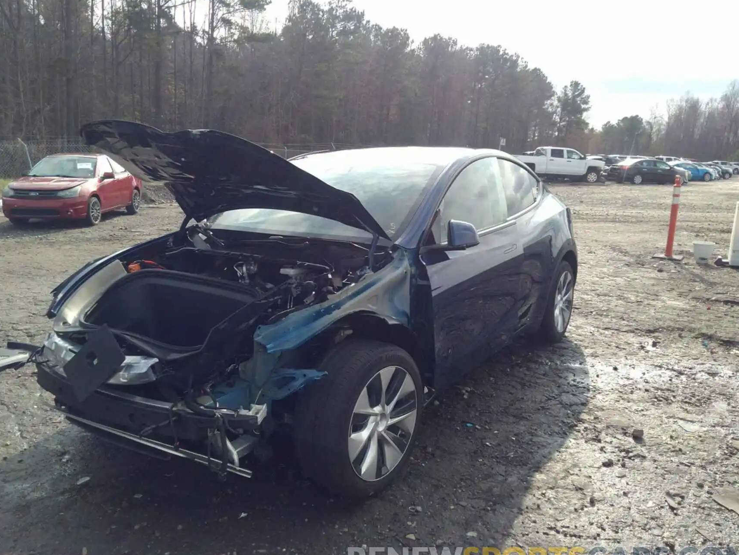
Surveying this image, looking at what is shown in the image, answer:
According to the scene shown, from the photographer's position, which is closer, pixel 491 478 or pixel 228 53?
pixel 491 478

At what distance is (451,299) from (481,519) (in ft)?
3.96

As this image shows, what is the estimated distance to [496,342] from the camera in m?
4.09

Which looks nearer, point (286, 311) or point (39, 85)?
point (286, 311)

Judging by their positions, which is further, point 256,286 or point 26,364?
point 26,364

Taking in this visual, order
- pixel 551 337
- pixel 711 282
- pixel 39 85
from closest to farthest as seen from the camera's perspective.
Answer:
pixel 551 337 → pixel 711 282 → pixel 39 85

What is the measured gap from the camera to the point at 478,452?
11.3 feet

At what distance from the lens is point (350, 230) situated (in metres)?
3.56

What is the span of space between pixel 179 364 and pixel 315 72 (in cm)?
4590

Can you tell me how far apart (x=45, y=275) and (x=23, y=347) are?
4.85m

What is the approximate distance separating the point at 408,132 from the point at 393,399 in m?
59.0

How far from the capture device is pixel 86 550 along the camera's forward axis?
2.53 meters

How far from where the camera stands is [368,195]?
12.5 ft

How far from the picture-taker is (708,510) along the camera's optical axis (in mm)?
2970

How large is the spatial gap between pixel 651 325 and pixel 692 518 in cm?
337

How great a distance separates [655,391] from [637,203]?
18.6 meters

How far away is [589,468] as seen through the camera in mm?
3327

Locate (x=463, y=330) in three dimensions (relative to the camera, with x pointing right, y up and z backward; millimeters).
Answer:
(576, -325, -3630)

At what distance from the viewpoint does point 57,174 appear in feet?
41.3

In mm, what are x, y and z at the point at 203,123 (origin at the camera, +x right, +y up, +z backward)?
(-12075, 11189, -43001)

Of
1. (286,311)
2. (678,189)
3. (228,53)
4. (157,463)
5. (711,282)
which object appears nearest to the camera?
(286,311)

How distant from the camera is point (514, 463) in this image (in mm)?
3349

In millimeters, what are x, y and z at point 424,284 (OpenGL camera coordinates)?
(305, -37, -3285)
